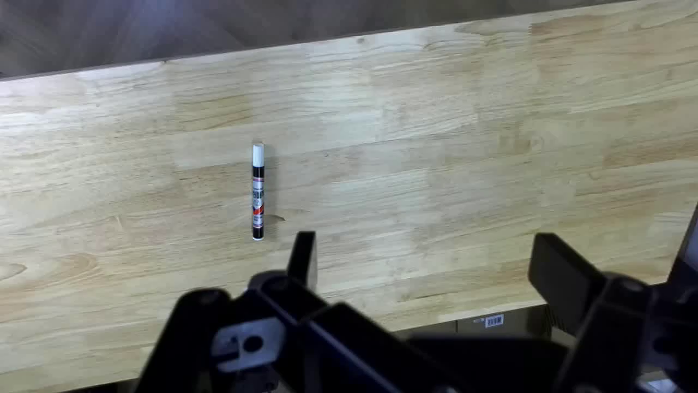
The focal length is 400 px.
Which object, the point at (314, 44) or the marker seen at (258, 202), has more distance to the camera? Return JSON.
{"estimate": "marker seen at (258, 202)"}
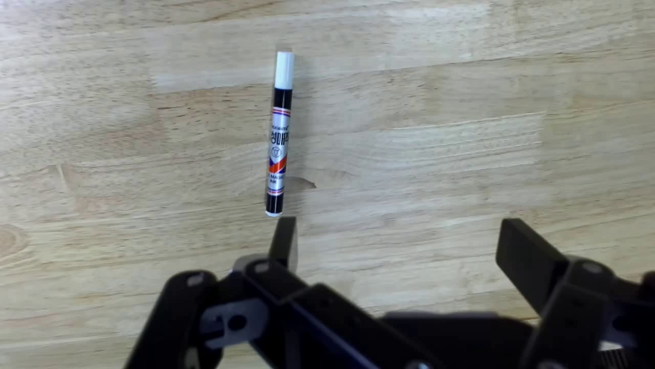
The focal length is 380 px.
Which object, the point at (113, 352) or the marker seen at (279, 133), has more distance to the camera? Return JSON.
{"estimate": "point at (113, 352)"}
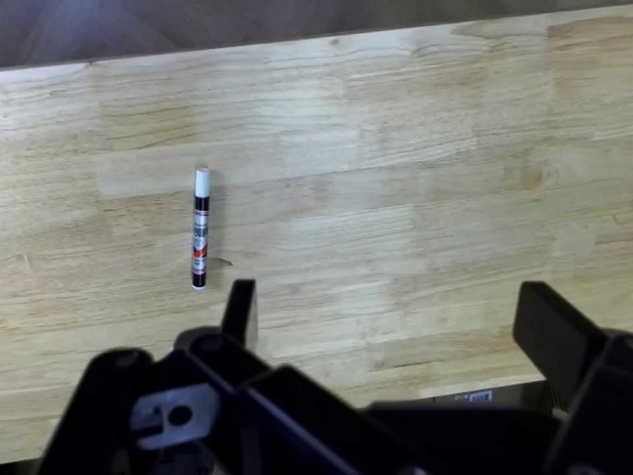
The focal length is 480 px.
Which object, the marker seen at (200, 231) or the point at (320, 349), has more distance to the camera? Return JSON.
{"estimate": "point at (320, 349)"}
